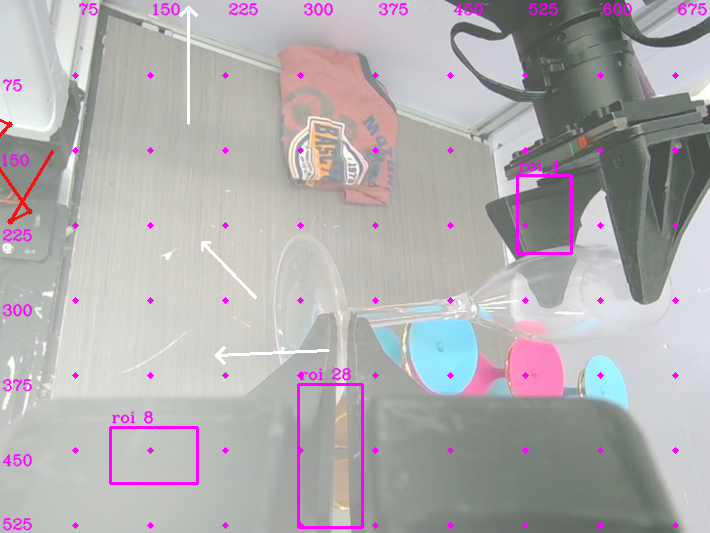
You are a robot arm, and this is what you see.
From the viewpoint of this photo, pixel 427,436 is 3.3 cm away.
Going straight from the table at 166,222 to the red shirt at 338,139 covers 29.0 cm.
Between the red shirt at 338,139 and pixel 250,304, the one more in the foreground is pixel 250,304.
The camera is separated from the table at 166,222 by 53.9 cm.
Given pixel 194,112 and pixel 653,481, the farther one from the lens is pixel 194,112.
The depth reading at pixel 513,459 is 3.2 cm.
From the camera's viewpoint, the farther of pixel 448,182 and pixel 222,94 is pixel 448,182.
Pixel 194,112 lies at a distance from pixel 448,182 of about 45.7 cm.
